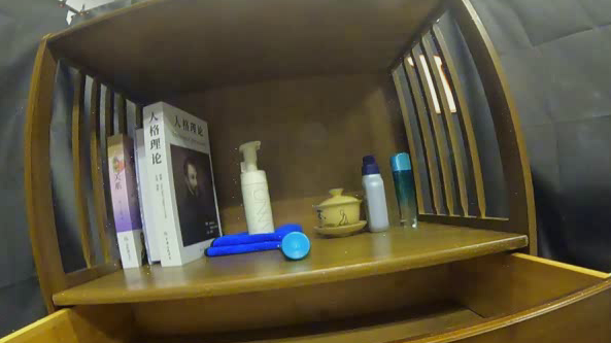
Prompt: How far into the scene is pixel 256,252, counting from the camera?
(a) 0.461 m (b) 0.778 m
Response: a

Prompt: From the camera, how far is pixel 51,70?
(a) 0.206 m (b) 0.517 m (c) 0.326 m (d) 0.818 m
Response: c

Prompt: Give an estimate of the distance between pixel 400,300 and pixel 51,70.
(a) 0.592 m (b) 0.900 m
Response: a

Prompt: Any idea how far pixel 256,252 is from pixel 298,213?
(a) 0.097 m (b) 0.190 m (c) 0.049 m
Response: b

